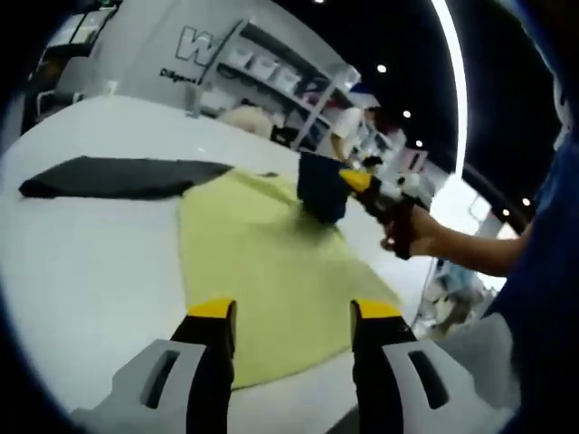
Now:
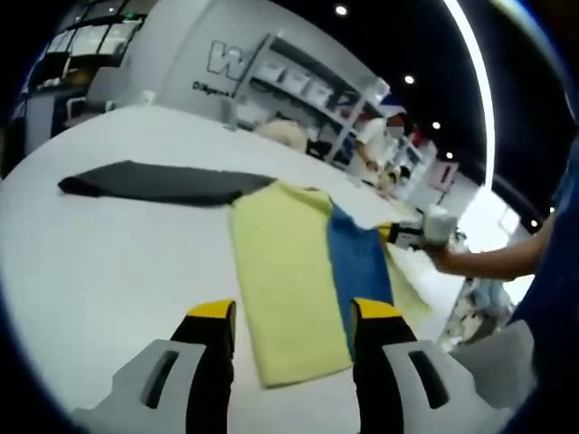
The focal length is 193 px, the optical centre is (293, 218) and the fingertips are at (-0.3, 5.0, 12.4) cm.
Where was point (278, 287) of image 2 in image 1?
[226, 283]
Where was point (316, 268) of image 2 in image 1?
[270, 261]
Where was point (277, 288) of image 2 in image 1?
[225, 284]
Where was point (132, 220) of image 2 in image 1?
[84, 219]
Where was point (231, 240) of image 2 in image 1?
[178, 235]
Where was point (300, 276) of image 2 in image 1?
[252, 270]
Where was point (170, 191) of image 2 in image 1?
[121, 185]
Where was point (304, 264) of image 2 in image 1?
[257, 257]
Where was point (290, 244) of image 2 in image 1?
[242, 236]
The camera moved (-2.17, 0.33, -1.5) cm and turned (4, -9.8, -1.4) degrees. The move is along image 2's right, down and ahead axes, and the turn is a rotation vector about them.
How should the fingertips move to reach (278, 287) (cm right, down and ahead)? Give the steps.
Match in image 1: (226, 283)
Lens distortion: too large to triangulate
Depth by eye ≈ 20.1 cm
Right of the camera ≈ -1.7 cm
Down from the camera ≈ 7.7 cm
Offset = (right, down, depth) - fingertips = (-1.7, 7.7, 20.1) - (-0.3, 5.0, 12.4) = (-1.4, 2.7, 7.7) cm
Between the fingers? no
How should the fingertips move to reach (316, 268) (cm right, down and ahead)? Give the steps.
Match in image 1: (270, 261)
Lens distortion: too large to triangulate
Depth by eye ≈ 26.4 cm
Right of the camera ≈ 3.2 cm
Down from the camera ≈ 7.2 cm
Offset = (right, down, depth) - fingertips = (3.2, 7.2, 26.4) - (-0.3, 5.0, 12.4) = (3.5, 2.2, 14.0) cm
Between the fingers? no
